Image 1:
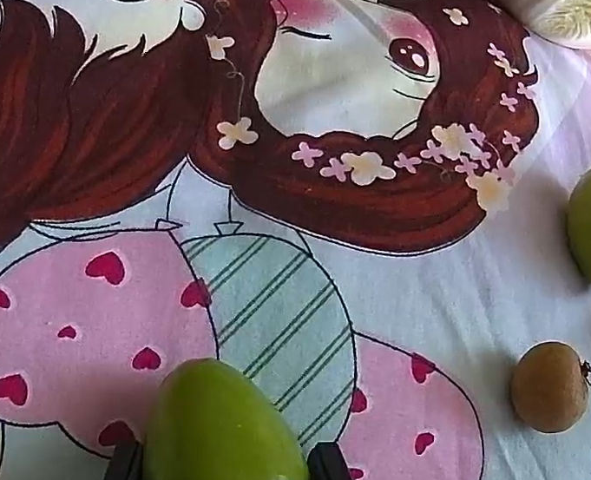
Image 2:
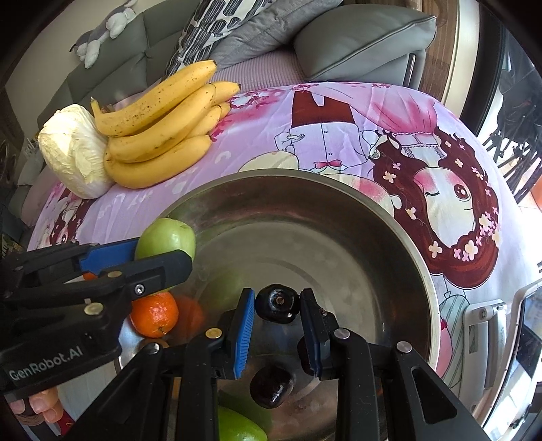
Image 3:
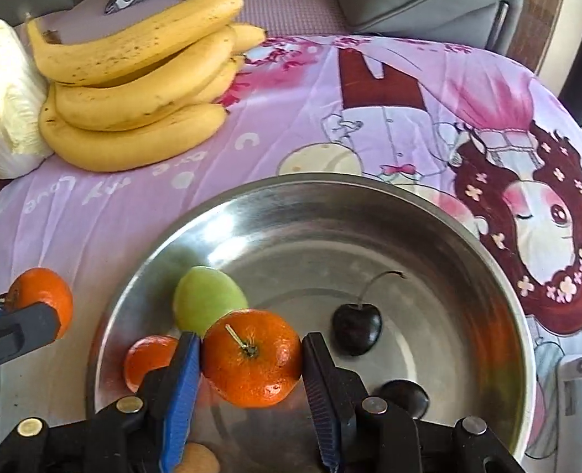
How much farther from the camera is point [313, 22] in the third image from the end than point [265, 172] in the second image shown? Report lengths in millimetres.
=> 43 millimeters
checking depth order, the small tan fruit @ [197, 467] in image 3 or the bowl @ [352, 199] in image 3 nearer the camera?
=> the small tan fruit
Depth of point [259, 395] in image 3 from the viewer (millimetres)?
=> 105 millimeters
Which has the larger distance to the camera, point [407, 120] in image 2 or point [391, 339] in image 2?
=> point [407, 120] in image 2
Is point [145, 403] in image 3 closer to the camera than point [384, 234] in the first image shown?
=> yes
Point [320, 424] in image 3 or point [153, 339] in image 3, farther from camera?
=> point [153, 339] in image 3
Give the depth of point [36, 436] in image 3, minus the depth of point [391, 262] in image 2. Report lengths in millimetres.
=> -66 millimeters
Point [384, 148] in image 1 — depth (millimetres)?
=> 178 millimeters
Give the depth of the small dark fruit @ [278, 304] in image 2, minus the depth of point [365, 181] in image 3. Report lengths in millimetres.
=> -79 millimeters
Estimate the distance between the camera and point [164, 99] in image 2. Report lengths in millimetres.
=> 173 millimeters
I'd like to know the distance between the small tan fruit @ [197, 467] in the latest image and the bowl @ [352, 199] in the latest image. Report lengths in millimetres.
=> 169 millimeters
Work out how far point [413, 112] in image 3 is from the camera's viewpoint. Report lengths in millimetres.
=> 275 millimeters
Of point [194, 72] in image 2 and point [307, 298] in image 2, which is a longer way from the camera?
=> point [194, 72] in image 2
